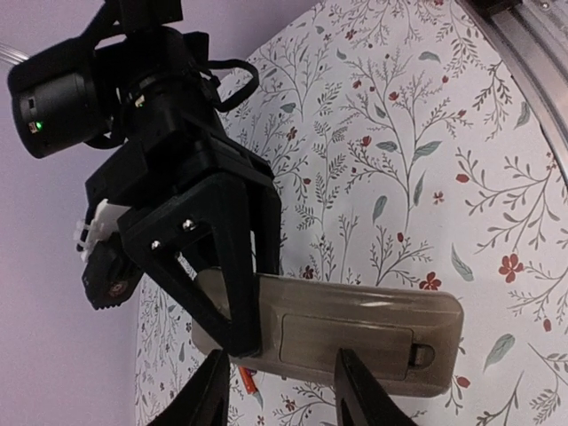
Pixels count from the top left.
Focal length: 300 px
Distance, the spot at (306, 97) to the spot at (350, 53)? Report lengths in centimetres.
Around 8.2 cm.
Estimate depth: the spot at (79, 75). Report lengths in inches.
Around 5.6 in.
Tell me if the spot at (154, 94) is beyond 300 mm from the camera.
No.
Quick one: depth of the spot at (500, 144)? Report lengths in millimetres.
Around 191 mm.
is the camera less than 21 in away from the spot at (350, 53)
Yes.
